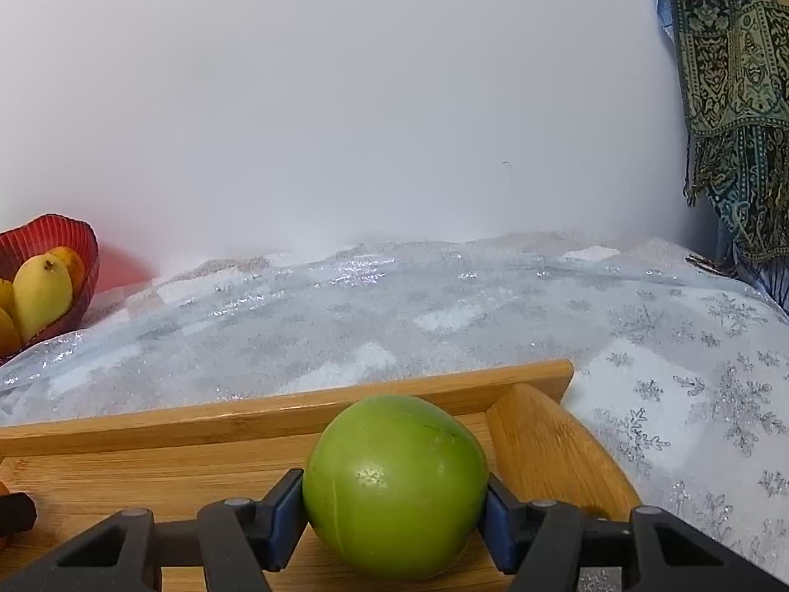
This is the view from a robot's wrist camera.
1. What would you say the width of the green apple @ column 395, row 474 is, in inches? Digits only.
1.8
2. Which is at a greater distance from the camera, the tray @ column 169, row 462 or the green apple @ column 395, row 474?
tray
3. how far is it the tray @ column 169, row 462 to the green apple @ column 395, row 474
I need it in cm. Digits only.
14.8
